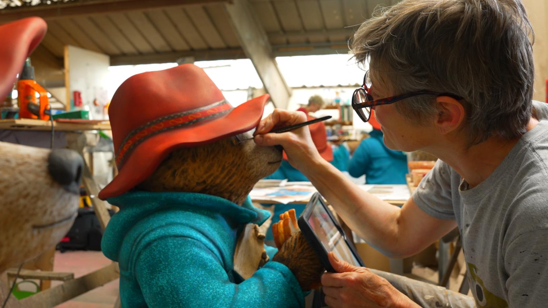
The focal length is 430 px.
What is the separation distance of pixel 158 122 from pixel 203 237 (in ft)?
1.10

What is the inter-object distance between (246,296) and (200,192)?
32 centimetres

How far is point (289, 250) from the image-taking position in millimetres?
1163

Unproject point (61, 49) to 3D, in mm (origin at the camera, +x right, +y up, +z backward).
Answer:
(-4478, 2205, -8972)

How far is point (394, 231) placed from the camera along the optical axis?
5.11ft

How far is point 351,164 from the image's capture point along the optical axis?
3.97 meters

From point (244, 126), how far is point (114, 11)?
6.60m

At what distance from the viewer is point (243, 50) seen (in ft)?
25.2

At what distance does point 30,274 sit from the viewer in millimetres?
2865

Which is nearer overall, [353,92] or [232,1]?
[353,92]

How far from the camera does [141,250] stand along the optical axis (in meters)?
0.98

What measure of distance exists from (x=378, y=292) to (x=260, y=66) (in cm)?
700

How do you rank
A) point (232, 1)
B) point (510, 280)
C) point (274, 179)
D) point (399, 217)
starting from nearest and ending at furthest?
point (510, 280)
point (399, 217)
point (274, 179)
point (232, 1)

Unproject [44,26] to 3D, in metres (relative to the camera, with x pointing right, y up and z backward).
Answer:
(-0.31, 0.17, -0.58)

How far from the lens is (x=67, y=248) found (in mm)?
4951

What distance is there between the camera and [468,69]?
0.98 metres

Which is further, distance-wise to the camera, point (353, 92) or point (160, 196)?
point (353, 92)

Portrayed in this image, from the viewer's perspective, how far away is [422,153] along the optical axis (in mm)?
3472

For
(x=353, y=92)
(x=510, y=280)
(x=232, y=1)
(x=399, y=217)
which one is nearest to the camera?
(x=510, y=280)

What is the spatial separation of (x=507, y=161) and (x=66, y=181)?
3.16ft

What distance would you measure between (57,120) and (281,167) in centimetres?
200

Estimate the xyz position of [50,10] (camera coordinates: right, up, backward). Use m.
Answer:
(-3.72, 2.39, -7.08)

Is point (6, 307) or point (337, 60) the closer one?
point (6, 307)
